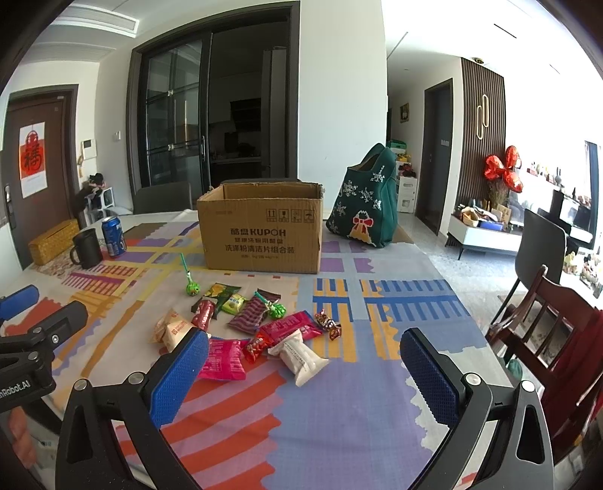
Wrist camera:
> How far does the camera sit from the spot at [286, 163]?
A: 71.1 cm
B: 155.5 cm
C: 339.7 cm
B
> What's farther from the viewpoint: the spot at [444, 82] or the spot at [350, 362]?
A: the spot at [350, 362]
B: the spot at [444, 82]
B
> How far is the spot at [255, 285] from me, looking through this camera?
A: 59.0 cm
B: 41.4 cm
B
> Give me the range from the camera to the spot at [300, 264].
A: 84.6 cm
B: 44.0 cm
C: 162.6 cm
B
